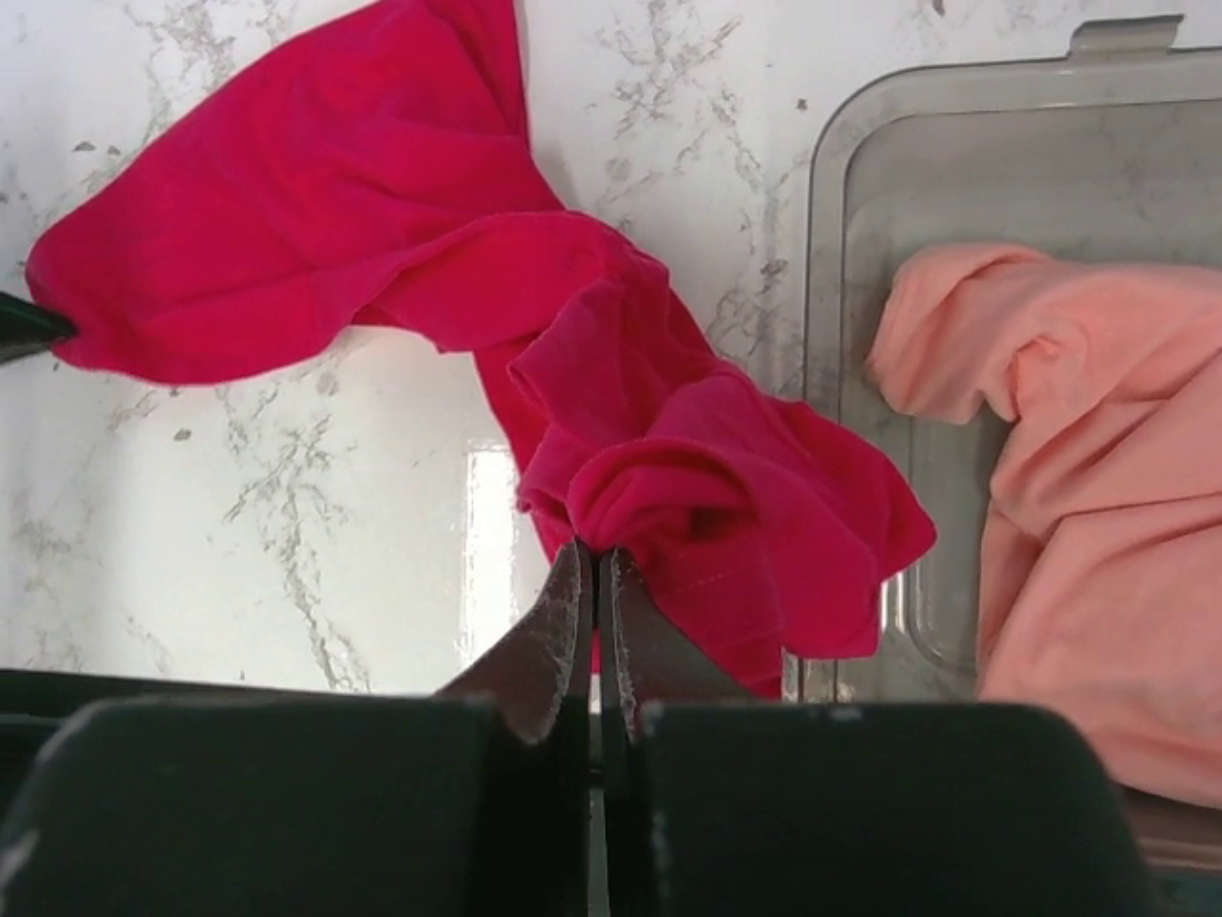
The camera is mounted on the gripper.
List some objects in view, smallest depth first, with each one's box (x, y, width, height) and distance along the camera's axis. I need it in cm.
pink cloth: [869, 245, 353, 561], 31.3 cm
clear plastic tray: [802, 17, 420, 684], 32.6 cm

